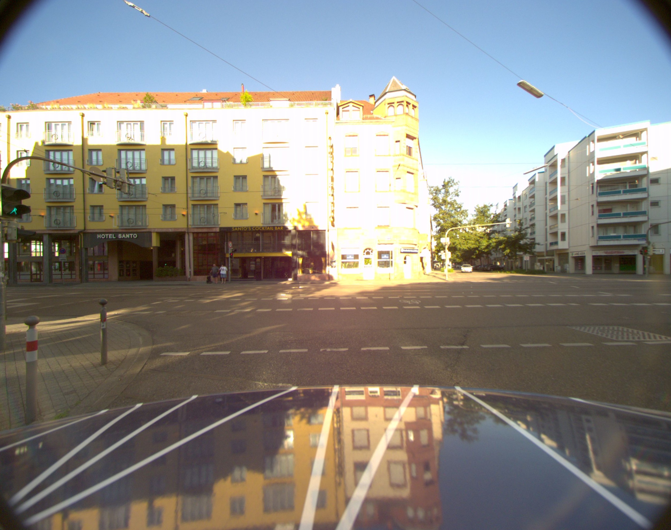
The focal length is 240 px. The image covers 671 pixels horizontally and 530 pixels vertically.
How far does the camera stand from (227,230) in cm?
2279

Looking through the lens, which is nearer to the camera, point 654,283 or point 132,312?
point 132,312

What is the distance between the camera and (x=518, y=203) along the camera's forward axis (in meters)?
54.3

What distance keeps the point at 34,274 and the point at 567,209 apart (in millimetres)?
69290

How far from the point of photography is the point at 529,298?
33.6 ft

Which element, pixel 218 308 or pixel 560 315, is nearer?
pixel 560 315

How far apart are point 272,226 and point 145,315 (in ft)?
51.5

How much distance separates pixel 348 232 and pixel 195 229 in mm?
14932

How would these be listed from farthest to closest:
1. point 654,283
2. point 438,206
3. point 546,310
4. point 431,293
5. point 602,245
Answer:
point 438,206
point 602,245
point 654,283
point 431,293
point 546,310

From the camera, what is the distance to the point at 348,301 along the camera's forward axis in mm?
9995

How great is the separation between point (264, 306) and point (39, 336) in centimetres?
553

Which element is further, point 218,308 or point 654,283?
point 654,283

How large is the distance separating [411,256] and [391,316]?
1827cm

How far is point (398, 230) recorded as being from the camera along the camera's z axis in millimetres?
22980

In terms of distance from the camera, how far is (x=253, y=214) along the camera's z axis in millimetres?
22894

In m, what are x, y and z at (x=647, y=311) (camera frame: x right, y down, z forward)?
(9.81, 1.37, 7.44)

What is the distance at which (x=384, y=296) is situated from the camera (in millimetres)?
11745

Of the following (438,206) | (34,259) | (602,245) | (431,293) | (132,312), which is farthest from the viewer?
(438,206)

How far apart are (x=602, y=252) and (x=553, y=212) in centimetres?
956

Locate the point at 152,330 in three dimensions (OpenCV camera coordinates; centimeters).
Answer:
(-484, 165, 620)

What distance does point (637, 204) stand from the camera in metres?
29.4

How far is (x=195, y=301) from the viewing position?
1101 centimetres

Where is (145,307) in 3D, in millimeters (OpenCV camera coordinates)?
(-7828, 1621, 9630)
